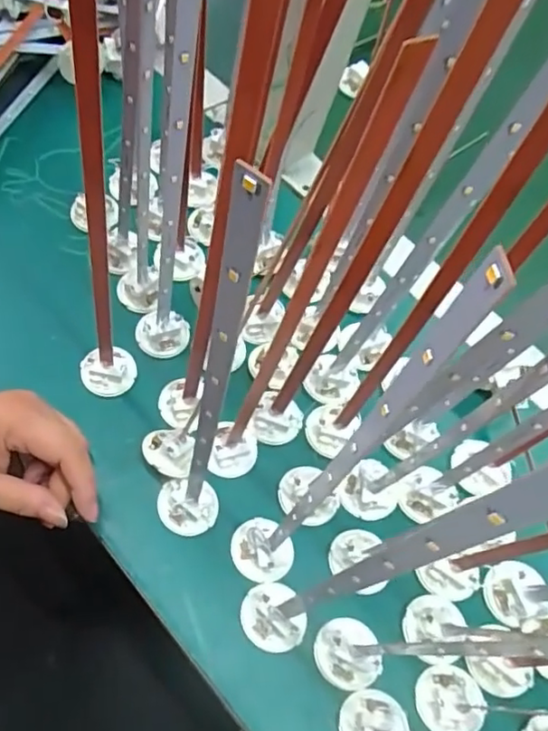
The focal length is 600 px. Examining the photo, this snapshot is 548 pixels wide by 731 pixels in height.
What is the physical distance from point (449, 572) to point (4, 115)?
484mm

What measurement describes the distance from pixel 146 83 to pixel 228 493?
244 millimetres

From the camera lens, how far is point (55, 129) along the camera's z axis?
0.510 metres

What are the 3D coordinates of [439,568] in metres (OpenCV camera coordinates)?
(0.094, 0.127, 0.393)

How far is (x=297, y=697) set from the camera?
353 millimetres

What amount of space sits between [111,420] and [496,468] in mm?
254

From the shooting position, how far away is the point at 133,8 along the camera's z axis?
270mm

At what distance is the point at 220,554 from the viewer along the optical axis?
1.233 ft

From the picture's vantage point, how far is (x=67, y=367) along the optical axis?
0.407m

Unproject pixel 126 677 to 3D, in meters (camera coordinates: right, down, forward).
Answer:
(-0.151, 0.310, 0.561)

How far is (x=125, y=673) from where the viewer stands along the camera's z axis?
0.562 meters

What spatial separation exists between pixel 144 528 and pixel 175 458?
49 mm

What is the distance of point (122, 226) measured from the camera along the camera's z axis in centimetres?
44.1

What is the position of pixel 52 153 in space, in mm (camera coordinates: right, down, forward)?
(-192, -179, 492)

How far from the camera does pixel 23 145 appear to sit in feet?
1.600

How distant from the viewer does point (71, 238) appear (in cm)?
46.1
